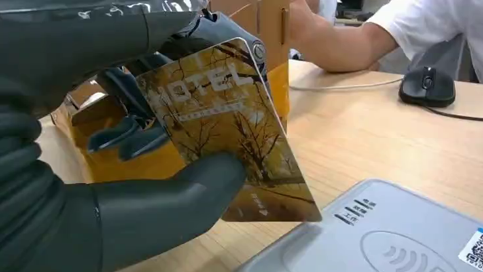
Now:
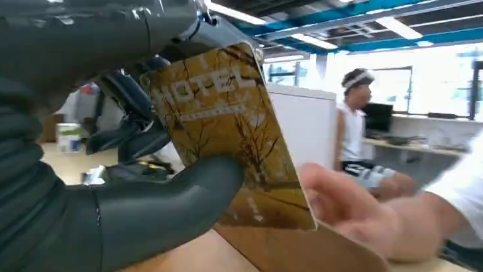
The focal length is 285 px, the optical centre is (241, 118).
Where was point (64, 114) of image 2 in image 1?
hidden
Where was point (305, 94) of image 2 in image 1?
out of view
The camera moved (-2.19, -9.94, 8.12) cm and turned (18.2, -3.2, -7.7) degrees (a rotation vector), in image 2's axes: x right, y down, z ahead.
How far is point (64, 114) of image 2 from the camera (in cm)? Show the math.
In image 1: hidden, so can't triangulate
Depth by eye ~ 140.1 cm
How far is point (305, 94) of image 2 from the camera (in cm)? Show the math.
In image 1: out of view, so can't triangulate
Depth by eye ~ 51.7 cm
